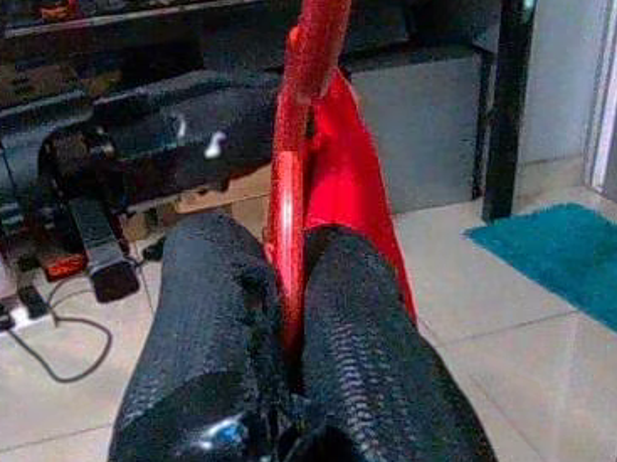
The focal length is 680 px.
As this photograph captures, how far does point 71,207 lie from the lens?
0.622ft

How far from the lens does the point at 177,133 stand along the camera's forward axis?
199mm

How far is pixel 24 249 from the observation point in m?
0.19

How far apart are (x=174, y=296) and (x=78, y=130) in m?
0.13

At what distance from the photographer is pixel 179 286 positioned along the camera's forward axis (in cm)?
7.3

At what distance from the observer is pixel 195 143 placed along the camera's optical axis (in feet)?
0.66

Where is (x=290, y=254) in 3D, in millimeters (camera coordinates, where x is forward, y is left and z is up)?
(85, 2, -3)

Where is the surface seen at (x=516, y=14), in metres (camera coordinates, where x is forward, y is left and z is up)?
(1.485, -0.446, 0.470)

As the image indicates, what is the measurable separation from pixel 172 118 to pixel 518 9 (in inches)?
56.74

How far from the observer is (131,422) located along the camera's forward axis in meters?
0.06

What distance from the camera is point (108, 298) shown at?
19.6cm

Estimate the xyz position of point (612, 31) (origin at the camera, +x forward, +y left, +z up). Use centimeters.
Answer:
(166.8, -71.8, 47.9)

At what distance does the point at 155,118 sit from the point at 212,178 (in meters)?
0.03

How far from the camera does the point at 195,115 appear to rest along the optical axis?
7.91 inches

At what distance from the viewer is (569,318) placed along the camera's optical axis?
1397 mm

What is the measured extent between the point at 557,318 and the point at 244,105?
130.8 centimetres
